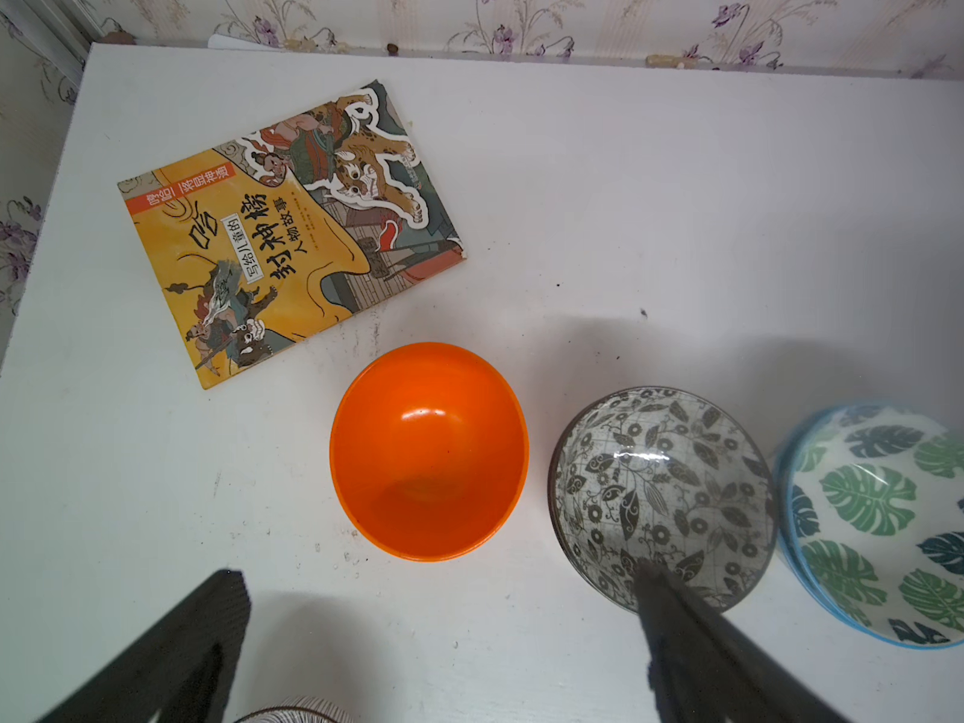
If I want the fingers aimed exactly at the book located at (290,227), how do I shift them without going forward?
=> 12.4 cm left; 2.6 cm up
How far should the hand move laterally to line up with the orange bowl located at (431,438)?
=> 0.7 cm left
how far ahead along the gripper direction is the book located at (290,227)
=> 28.0 cm
How much approach distance remains between the fingertips and the orange bowl located at (431,438)?
=> 16.3 cm
